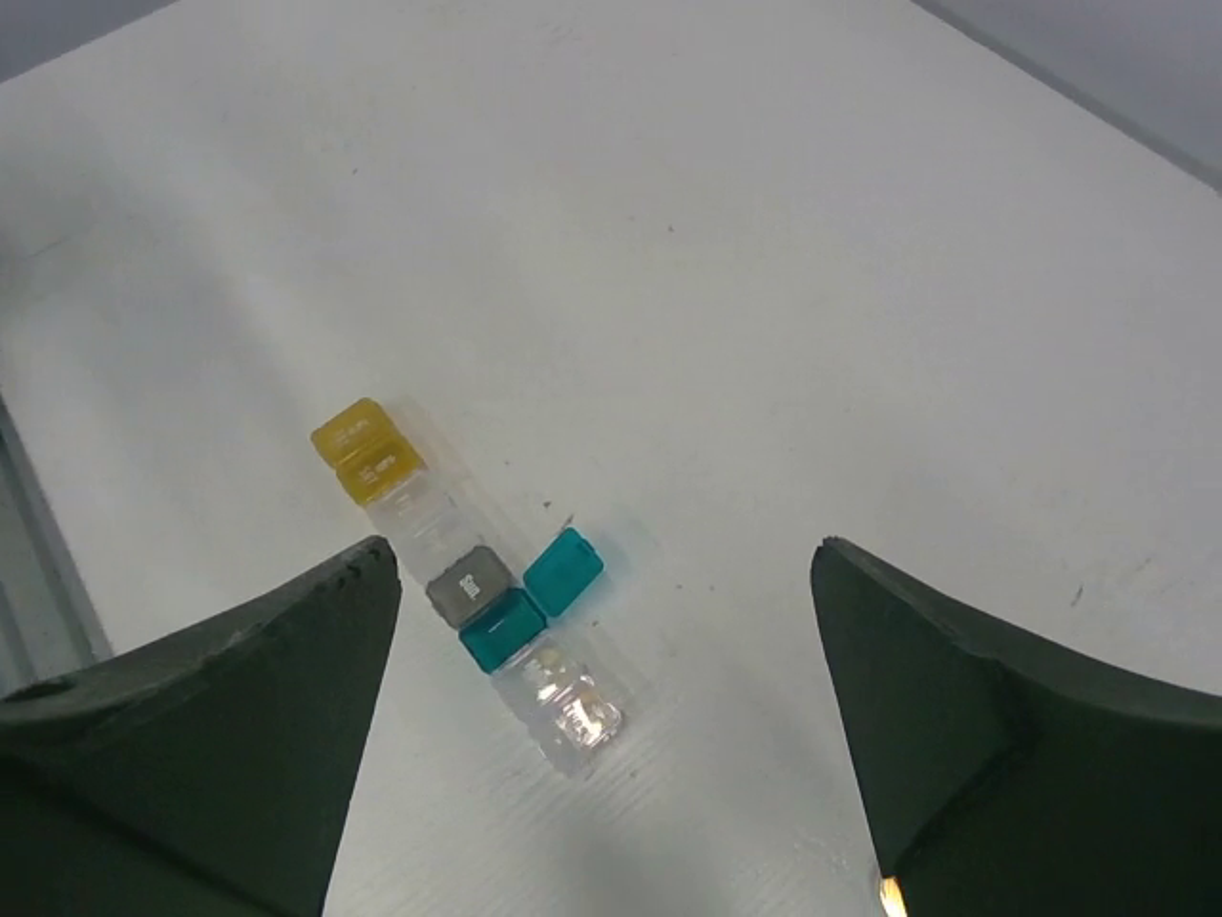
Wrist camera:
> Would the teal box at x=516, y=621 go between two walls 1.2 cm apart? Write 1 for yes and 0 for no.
0
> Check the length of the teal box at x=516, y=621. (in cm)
approx. 3.7 cm
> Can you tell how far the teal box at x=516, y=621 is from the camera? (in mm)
approx. 362 mm
